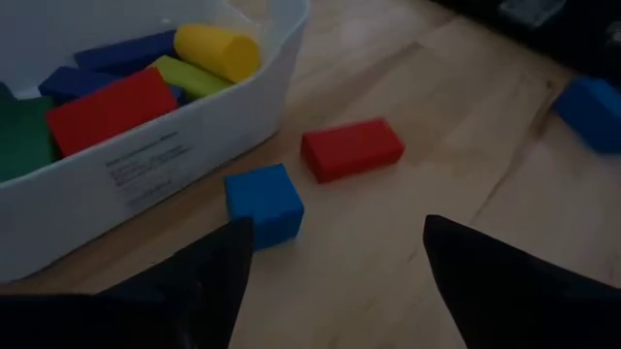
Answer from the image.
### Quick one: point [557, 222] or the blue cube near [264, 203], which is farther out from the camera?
point [557, 222]

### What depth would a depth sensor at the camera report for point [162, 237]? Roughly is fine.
6 inches

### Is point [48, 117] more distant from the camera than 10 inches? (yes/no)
no

